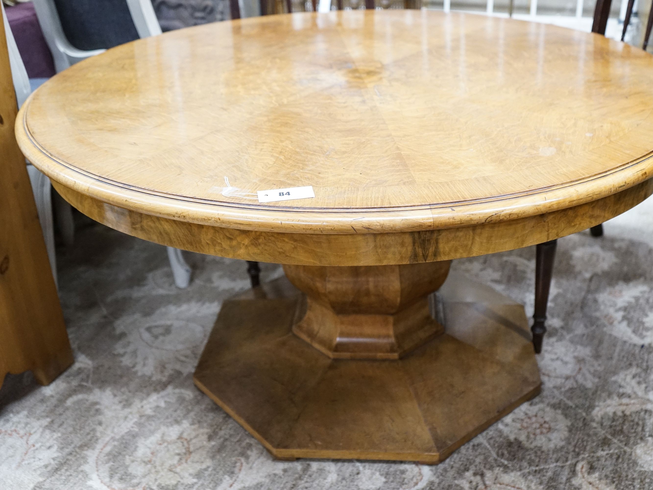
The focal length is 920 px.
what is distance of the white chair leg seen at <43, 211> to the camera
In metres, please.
2.144 m, roughly.

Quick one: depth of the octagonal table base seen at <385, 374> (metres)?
2.020 m.

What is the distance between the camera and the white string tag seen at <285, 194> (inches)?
Roughly 56.4 in from the viewpoint.

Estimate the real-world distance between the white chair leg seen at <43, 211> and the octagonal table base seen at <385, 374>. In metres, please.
It comes to 0.884 m.

